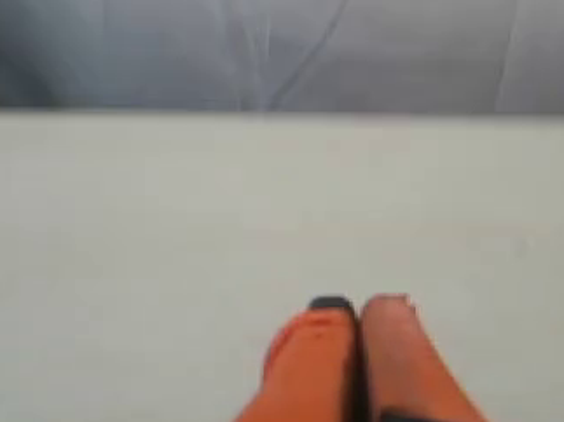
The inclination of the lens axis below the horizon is 34 deg.
